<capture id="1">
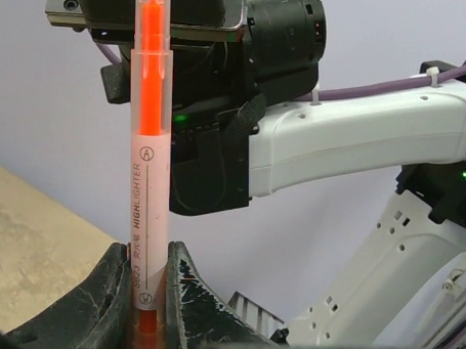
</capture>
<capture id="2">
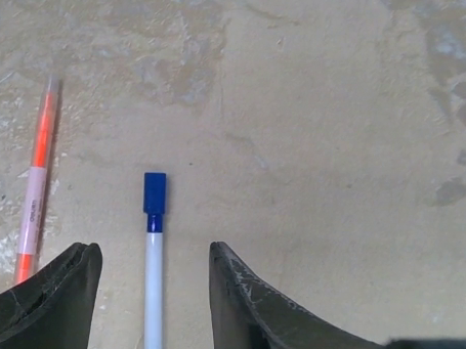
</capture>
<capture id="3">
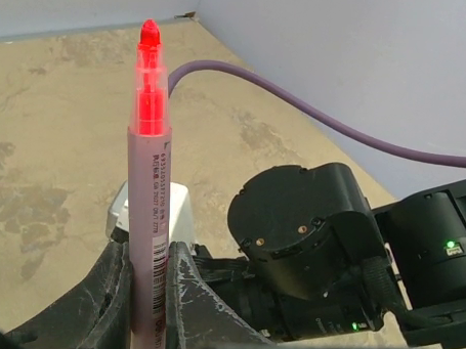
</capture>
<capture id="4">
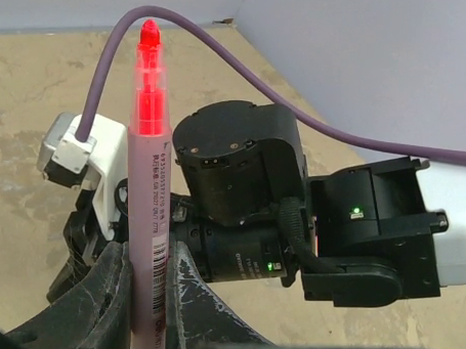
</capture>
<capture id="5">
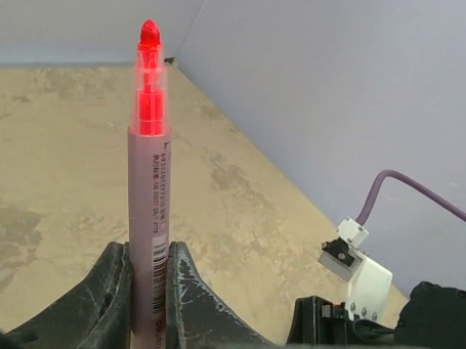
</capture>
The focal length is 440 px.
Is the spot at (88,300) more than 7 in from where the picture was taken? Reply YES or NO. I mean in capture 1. NO
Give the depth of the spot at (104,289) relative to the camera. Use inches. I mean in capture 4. ~4 in
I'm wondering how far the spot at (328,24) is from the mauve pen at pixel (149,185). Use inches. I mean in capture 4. ~31 in
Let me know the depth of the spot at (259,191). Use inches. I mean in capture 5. ~30 in
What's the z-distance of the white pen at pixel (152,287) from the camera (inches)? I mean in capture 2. ~9 in
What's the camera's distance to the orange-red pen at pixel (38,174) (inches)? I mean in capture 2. ~9 in
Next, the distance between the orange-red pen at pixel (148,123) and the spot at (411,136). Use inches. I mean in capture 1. ~11 in
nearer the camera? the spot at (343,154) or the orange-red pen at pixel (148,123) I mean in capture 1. the orange-red pen at pixel (148,123)
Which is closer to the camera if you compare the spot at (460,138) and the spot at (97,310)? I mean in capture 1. the spot at (97,310)
